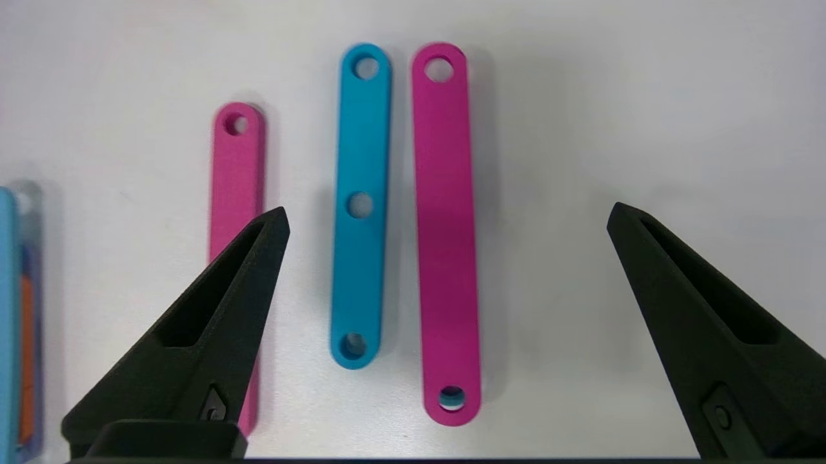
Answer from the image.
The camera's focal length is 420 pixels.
the pink bar at (440, 97) actual length	13 centimetres
the pink bar at (440, 97) - width	2 centimetres
the blue plastic strip at (365, 92) end-to-end length	12 centimetres
